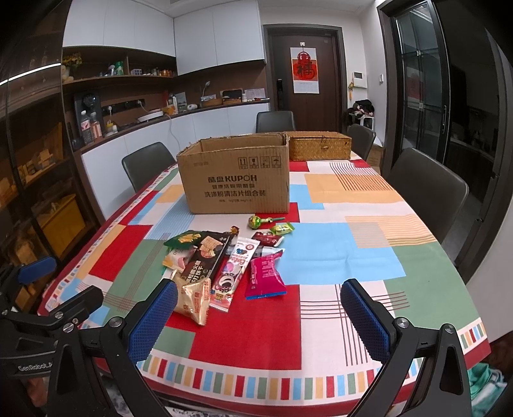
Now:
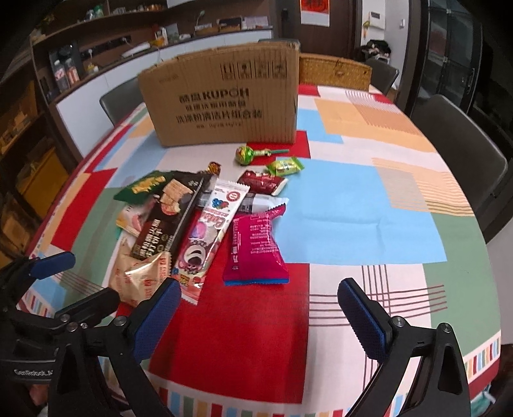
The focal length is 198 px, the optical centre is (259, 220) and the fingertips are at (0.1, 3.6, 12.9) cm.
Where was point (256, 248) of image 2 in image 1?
[266, 274]
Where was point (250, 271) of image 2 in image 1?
[262, 289]
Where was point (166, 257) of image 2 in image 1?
[208, 281]
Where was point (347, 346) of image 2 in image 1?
[329, 331]
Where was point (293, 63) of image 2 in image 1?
[285, 157]
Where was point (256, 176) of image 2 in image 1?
[263, 235]
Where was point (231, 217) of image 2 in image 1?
[249, 259]
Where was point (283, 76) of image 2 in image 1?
[279, 166]
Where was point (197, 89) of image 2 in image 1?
[221, 173]
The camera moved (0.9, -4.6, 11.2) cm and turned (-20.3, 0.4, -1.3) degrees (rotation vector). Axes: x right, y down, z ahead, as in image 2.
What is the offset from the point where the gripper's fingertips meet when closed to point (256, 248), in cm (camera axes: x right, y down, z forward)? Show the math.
Same point in image 1: (266, 274)
Lens distortion: small
Corrected for the turn = (266, 274) rotated by (20.3, -0.4, 1.3) degrees = (264, 203)
Disparity in y = 203 − 248 = -45 px
Pixels from centre = 203 − 220 = -17 px
Depth = (focal length × move down − pixels from centre × move ahead) / disparity = (198 × (-4.6) − (-17) × 11.2) / (-45) = (-910.8 − (-190.4)) / (-45) = -720.4 / (-45) = 16.0 cm
Right of the camera = (x − centre x) × depth / focal length = (256 − 259) × 16.0 / 198 = -0.2 cm
Down from the camera = (y − centre y) × depth / focal length = (248 − 220) × 16.0 / 198 = 2.3 cm
Offset = (right, down, depth) − fingertips = (-0.2, 2.3, 16.0) − (0.1, 3.6, 12.9) = (-0.3, -1.3, 3.1) cm
Between the fingers? no
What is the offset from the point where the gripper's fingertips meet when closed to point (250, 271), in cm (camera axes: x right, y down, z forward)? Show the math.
Same point in image 1: (262, 289)
Lens distortion: small
Corrected for the turn = (262, 289) rotated by (20.3, -0.4, 1.3) degrees = (260, 216)
Disparity in y = 216 − 271 = -55 px
Pixels from centre = 216 − 220 = -4 px
Depth = (focal length × move down − pixels from centre × move ahead) / disparity = (198 × (-4.6) − (-4) × 11.2) / (-55) = (-910.8 − (-44.8)) / (-55) = -866 / (-55) = 15.7 cm
Right of the camera = (x − centre x) × depth / focal length = (250 − 259) × 15.7 / 198 = -0.7 cm
Down from the camera = (y − centre y) × depth / focal length = (271 − 220) × 15.7 / 198 = 4.0 cm
Offset = (right, down, depth) − fingertips = (-0.7, 4.0, 15.7) − (0.1, 3.6, 12.9) = (-0.8, 0.4, 2.8) cm
Between the fingers? no
